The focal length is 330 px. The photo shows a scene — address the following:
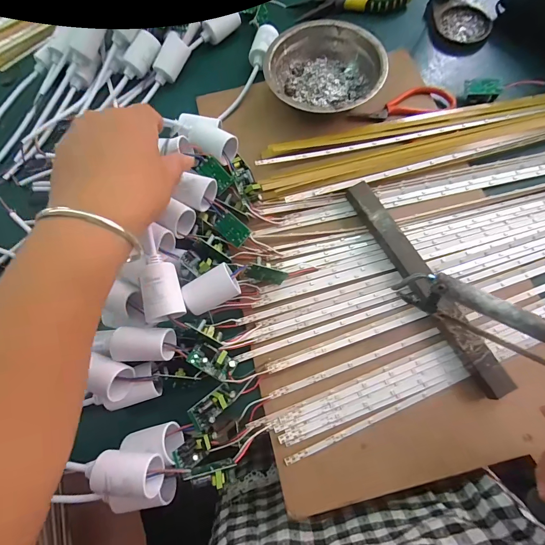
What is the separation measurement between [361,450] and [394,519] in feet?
0.17

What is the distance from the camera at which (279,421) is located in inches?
10.79

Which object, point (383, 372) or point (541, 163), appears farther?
point (541, 163)

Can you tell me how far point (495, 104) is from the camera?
0.36 m

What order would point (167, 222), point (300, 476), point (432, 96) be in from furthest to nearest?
1. point (432, 96)
2. point (167, 222)
3. point (300, 476)

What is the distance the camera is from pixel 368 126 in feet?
1.19

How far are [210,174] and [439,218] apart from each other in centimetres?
23.1

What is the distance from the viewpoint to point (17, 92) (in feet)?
1.29

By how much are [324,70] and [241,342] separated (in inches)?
12.33

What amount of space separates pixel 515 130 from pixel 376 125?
0.14 meters

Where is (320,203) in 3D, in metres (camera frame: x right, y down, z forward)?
(0.050, -0.071, 0.338)

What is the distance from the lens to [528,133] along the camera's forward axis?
1.123ft

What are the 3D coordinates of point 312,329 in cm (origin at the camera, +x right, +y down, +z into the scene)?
(3.6, 5.2, 29.9)

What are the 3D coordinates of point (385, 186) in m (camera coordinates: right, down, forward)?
(0.117, -0.089, 0.341)

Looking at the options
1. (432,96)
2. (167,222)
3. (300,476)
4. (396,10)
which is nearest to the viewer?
(300,476)

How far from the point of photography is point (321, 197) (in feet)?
1.11

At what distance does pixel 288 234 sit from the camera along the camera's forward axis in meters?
0.33

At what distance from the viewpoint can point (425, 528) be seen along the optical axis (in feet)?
0.75

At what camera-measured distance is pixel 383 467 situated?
0.26 metres

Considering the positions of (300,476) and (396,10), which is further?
(396,10)

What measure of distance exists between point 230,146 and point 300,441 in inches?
10.90

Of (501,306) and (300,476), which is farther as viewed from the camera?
(300,476)

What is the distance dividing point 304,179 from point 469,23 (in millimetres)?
300
